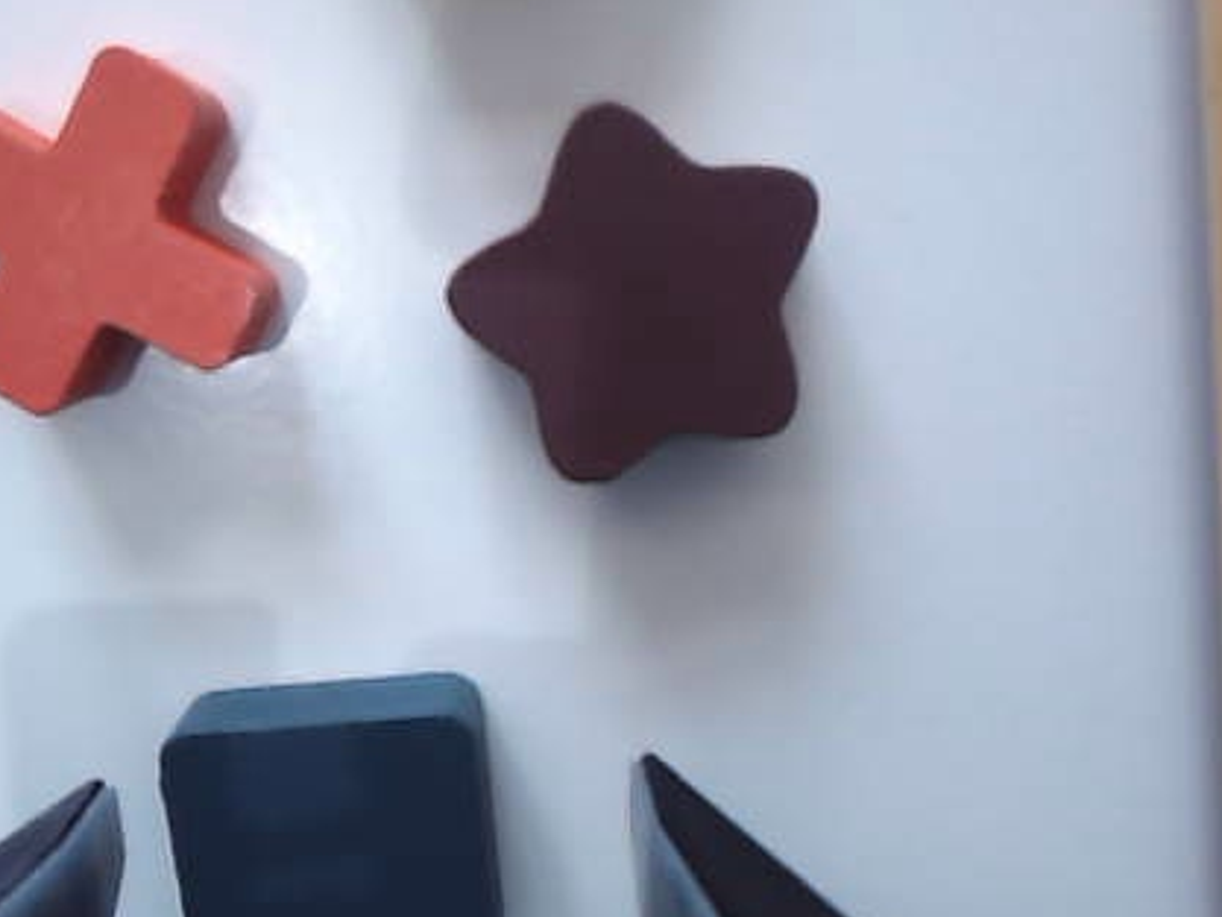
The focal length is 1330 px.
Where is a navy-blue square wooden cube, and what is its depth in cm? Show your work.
Pixel: (332, 801)
Endpoints: (176, 857), (492, 832)
Span in the image = √((492 - 176)² + (857 - 832)²) = 317 px
Real span ≈ 3.3 cm
Distance from the camera = focal length × real span / span in the image = 1330 × 3.3 / 317 = 13.8 cm
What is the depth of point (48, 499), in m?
0.15
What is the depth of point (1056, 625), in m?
0.14
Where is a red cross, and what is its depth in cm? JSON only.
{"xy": [104, 259], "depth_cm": 12.7}
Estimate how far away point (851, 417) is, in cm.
13.9
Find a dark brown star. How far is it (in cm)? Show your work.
Pixel: (631, 303)
Endpoints: (571, 478), (693, 161)
Span in the image = √((693 - 571)² + (478 - 161)²) = 340 px
Real span ≈ 3.1 cm
Distance from the camera = focal length × real span / span in the image = 1330 × 3.1 / 340 = 12.1 cm
